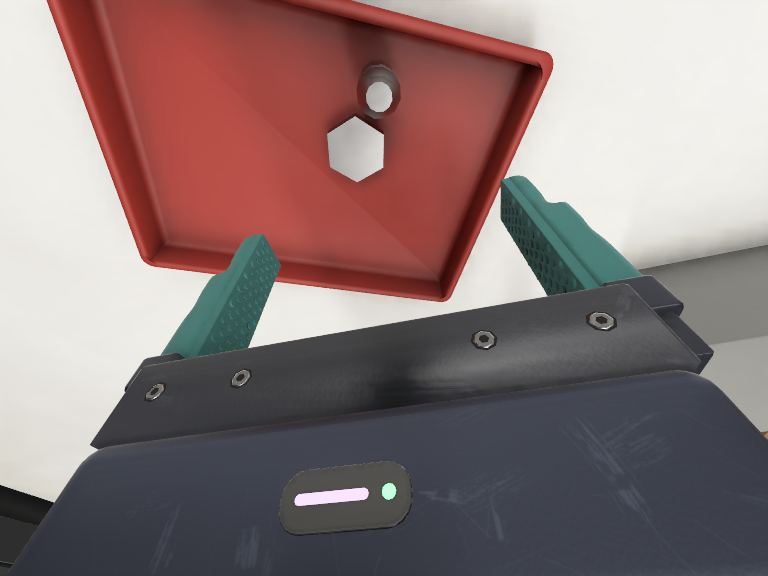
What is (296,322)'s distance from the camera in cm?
39.9

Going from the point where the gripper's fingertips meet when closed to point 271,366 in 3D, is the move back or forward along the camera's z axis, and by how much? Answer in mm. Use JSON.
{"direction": "back", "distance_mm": 83}

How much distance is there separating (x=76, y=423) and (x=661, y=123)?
891 mm

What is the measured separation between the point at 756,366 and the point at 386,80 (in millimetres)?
422

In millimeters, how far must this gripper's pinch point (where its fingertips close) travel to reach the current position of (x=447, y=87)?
154

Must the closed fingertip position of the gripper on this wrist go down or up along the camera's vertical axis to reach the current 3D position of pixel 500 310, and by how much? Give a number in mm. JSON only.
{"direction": "down", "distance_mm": 34}

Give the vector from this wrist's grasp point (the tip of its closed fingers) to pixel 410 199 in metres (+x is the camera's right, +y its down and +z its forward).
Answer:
(0.026, -0.052, 0.141)

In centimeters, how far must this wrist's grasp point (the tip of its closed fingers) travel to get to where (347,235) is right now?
16.8

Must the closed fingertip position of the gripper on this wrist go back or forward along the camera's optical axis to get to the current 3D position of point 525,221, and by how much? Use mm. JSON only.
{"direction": "back", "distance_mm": 35}

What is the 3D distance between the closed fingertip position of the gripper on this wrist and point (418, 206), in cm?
15.7

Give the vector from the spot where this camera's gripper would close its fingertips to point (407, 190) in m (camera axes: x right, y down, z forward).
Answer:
(0.023, -0.059, 0.135)

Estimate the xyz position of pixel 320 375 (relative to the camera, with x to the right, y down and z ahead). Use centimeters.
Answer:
(-1.3, 1.7, 6.2)

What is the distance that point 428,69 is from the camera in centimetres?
22.6

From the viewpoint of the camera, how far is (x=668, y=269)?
1.148ft

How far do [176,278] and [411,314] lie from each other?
27.1cm

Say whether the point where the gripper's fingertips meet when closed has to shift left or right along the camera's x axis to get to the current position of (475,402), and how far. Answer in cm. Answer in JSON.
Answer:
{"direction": "right", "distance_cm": 1.6}

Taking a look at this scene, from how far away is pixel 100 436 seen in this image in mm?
64

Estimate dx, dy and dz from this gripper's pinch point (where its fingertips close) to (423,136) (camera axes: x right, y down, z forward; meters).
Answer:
(0.034, -0.093, 0.106)

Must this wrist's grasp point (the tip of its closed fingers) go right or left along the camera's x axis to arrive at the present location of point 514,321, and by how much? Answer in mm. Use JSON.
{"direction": "right", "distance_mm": 27}

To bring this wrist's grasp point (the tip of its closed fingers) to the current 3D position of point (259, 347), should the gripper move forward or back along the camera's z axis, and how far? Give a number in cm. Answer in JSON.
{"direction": "back", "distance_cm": 7.7}
